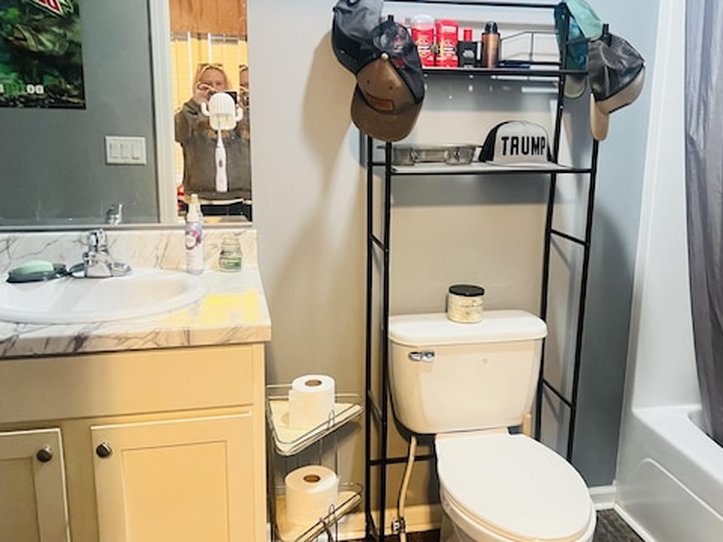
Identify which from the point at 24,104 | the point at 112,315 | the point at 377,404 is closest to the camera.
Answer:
the point at 112,315

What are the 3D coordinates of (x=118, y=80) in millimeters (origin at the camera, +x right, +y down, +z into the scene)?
(-607, -477, 1795)

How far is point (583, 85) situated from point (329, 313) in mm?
979

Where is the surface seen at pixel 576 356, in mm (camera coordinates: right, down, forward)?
(648, 257, 2094)

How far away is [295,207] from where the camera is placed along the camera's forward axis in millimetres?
1965

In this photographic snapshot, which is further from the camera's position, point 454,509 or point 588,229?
point 588,229

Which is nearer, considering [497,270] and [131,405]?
[131,405]

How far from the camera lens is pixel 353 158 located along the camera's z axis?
6.44 ft

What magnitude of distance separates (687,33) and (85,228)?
1.68 meters

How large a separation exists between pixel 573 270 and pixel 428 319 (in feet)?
1.71

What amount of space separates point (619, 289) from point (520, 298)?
332mm

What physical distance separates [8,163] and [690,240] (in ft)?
5.92

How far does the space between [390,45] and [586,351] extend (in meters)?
1.17

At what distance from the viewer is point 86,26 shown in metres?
1.76

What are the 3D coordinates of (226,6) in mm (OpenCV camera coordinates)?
(-342, -673, 1810)

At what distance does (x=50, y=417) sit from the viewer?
55.1 inches

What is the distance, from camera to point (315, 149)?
194cm

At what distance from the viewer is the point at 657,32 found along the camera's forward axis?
2.05 metres

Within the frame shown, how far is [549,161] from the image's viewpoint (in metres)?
2.01

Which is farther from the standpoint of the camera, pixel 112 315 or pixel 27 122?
pixel 27 122

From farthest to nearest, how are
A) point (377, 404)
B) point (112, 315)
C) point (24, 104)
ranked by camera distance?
point (377, 404) > point (24, 104) > point (112, 315)

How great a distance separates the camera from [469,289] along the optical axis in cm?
200

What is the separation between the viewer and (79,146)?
181cm
